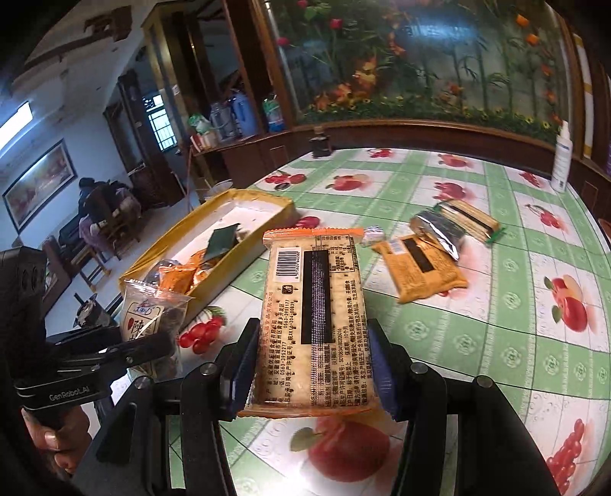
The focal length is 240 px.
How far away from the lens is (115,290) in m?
1.805

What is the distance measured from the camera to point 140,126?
2.373 m

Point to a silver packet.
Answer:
(439, 229)

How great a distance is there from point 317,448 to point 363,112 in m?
1.423

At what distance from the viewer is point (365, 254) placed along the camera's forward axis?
0.285 m

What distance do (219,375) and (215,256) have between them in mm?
258

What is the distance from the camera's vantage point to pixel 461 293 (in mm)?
206

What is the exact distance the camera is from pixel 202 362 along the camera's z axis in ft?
0.701

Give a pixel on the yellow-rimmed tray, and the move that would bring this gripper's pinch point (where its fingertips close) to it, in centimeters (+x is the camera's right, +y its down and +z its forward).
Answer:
(183, 225), offset (-24.3, -10.7, 26.7)

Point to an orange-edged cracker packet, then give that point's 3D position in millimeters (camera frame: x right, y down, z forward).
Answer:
(315, 317), at (2, 27, 114)

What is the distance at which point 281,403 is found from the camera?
87 millimetres

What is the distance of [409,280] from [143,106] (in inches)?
161.79

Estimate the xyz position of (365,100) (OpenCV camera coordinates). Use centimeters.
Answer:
(30.3, -91.5, 107.1)

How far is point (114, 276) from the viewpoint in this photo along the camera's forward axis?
6.731ft

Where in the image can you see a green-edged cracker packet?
(472, 219)

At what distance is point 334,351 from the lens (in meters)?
0.101

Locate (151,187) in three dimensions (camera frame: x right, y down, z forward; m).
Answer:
(-2.678, -1.263, 3.130)

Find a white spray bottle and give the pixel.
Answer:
(562, 160)

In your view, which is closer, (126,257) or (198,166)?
(198,166)

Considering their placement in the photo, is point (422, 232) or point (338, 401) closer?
point (338, 401)

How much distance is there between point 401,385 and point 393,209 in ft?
1.055

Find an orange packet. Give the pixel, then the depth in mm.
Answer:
(420, 271), 217 mm

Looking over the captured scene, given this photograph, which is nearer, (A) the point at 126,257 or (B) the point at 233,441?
(B) the point at 233,441
